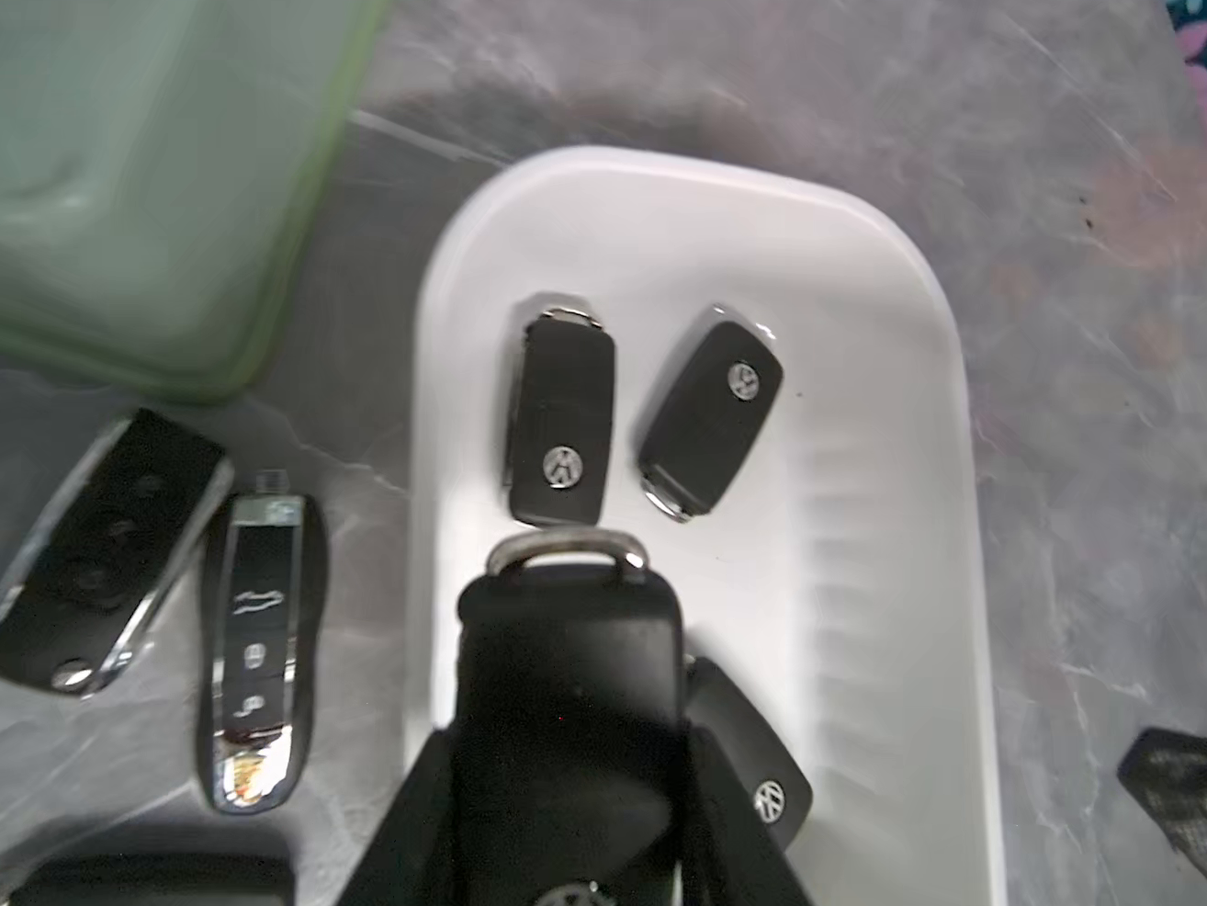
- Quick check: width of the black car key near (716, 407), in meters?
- Roughly 0.034 meters.
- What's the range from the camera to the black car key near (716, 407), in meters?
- Estimated at 0.213 meters.
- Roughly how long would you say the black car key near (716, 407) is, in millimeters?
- I'd put the black car key near (716, 407) at 67 millimeters.
